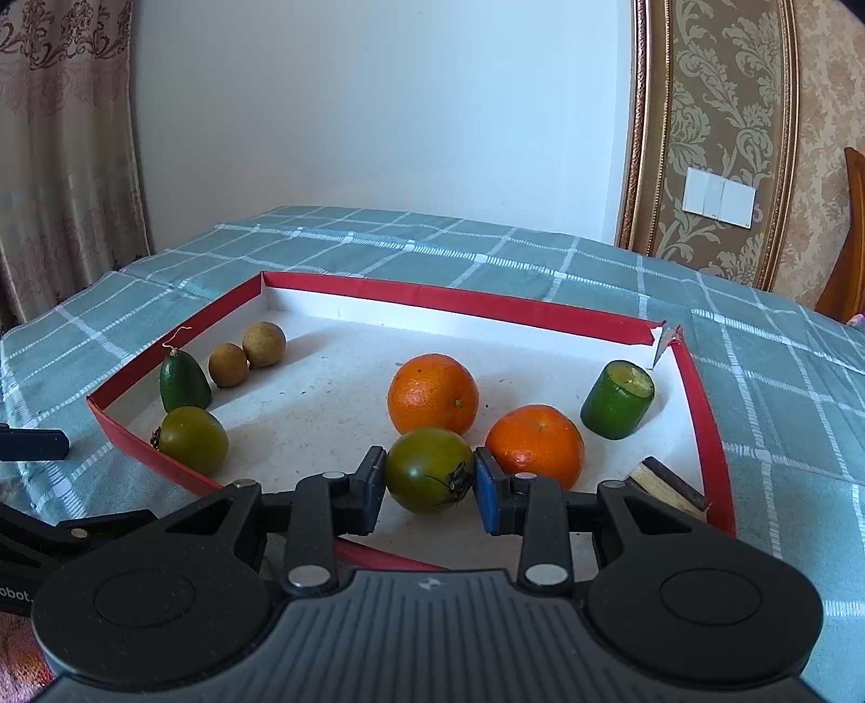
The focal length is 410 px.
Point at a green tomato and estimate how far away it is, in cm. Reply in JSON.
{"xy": [431, 462], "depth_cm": 12.0}
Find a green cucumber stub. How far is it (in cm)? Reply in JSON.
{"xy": [617, 404], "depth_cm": 19.1}
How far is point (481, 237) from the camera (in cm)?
51.1
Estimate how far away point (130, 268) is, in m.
0.451
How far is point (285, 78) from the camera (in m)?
0.707
